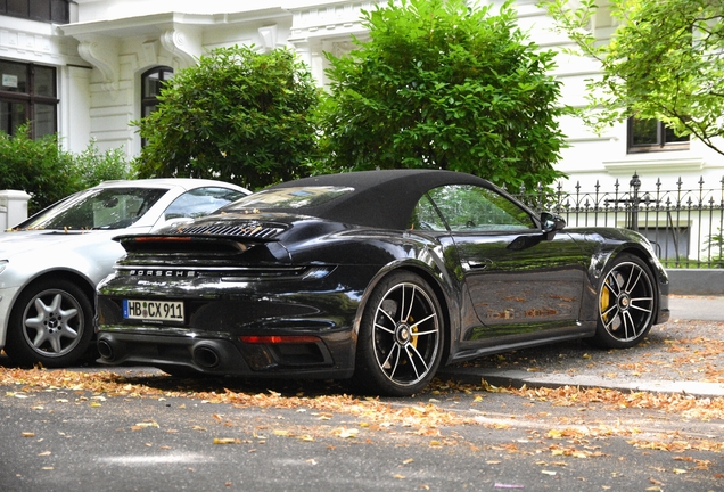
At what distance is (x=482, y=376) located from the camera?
7.15 metres

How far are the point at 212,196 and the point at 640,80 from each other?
4.99 meters

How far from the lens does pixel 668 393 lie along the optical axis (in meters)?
6.61

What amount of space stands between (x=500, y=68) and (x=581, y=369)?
570 centimetres

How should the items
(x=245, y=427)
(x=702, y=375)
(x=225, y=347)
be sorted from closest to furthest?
(x=245, y=427) < (x=225, y=347) < (x=702, y=375)

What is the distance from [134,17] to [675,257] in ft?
44.8

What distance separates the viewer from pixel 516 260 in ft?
23.7

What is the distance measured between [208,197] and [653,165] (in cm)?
1073

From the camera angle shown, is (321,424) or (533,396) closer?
(321,424)

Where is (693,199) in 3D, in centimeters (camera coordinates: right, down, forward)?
(518, -72, 1702)

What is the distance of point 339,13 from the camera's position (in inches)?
838

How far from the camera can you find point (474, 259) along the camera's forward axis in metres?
6.87

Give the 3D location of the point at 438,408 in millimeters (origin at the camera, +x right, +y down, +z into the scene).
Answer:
(427, 901, 6055)

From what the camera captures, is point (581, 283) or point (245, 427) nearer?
point (245, 427)

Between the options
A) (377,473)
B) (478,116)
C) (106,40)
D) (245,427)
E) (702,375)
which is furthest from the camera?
(106,40)

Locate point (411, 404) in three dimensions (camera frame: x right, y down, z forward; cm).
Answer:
(28, 89, 609)

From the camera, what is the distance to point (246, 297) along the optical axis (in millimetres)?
5934

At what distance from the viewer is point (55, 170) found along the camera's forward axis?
54.7 ft

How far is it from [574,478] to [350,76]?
8875 millimetres

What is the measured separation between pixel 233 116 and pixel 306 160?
1.69 metres

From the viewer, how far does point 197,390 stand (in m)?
6.58

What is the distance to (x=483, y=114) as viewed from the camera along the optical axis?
12.1 meters

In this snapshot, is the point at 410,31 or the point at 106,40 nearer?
the point at 410,31
